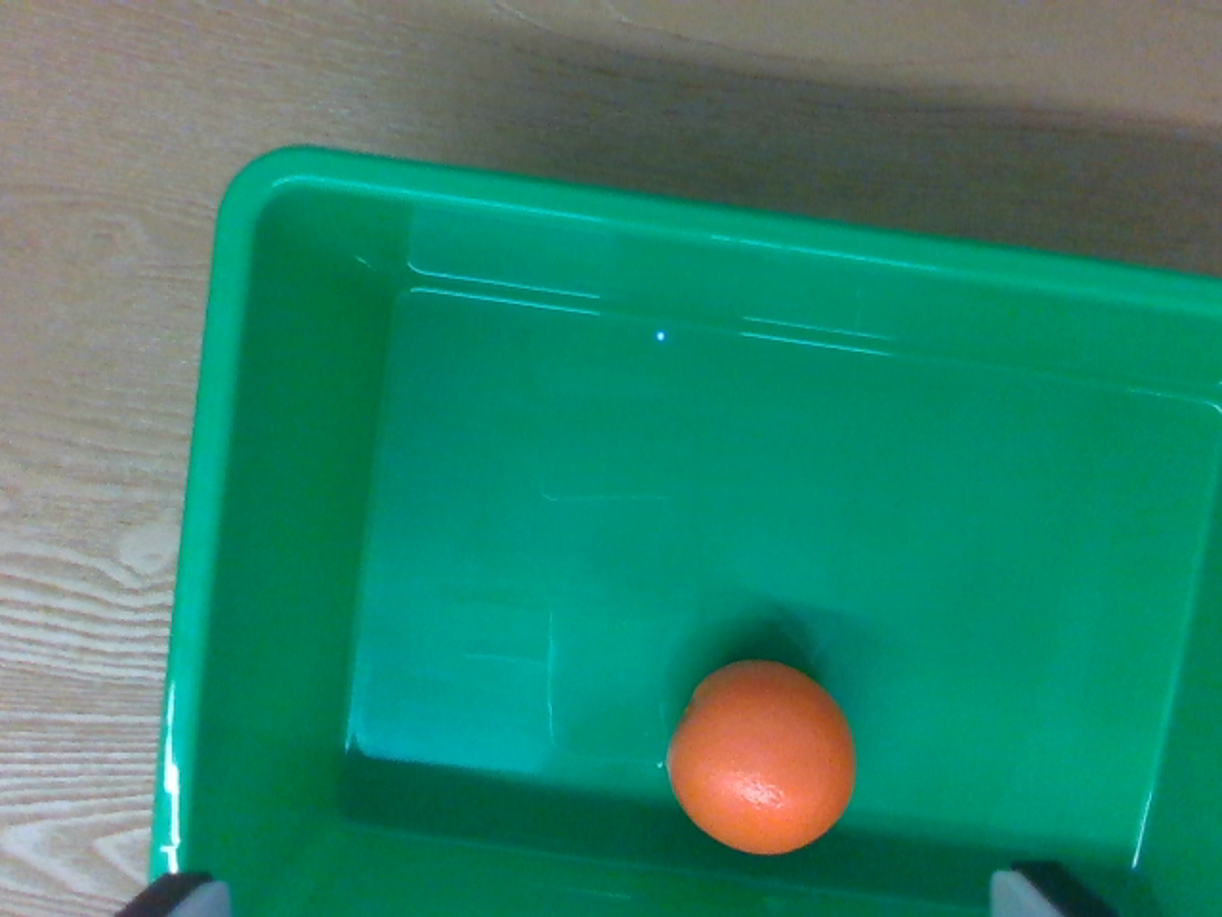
Which lies at a shorter distance from the camera: the green bin or the light wood-grain tabletop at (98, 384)?
the green bin
the orange broader than 42 millimetres
yes
Depth of the orange from the viewer, in mm? A rough figure will do.
about 423 millimetres
